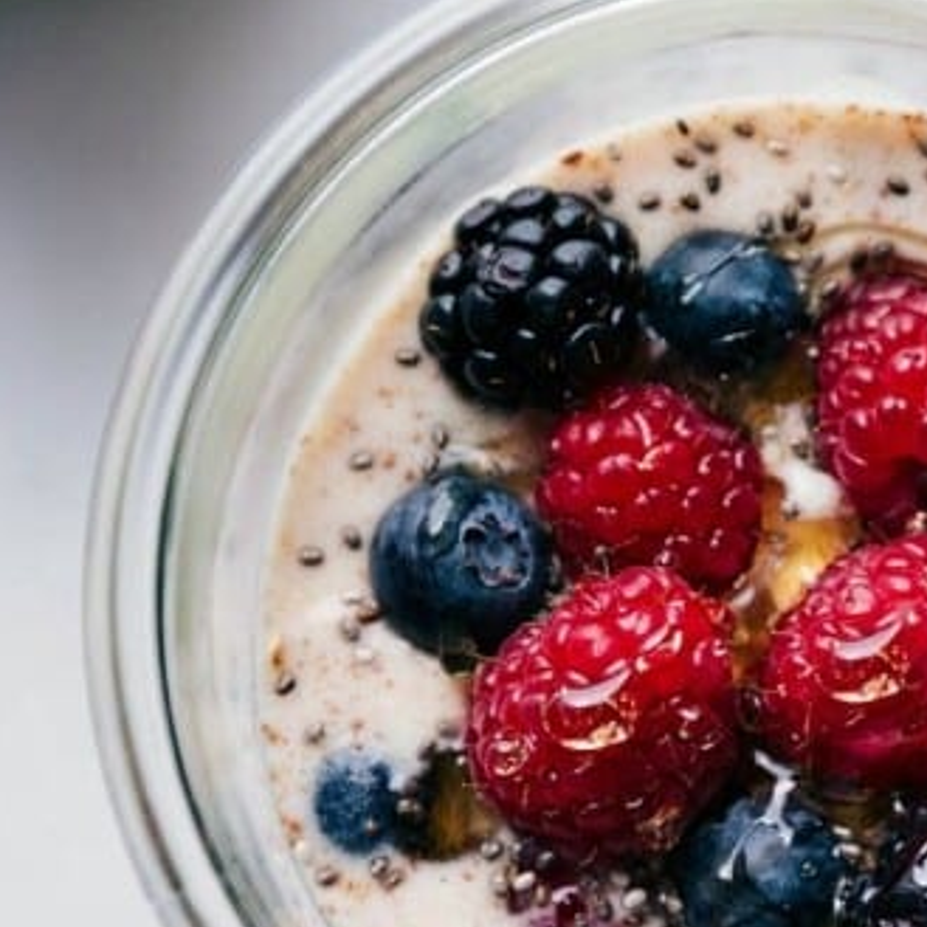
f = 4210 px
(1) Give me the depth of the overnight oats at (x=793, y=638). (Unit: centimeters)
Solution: 33.5 cm
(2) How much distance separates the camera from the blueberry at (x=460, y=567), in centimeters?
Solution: 34.3 cm
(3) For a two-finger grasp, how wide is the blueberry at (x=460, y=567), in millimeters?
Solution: 15 mm
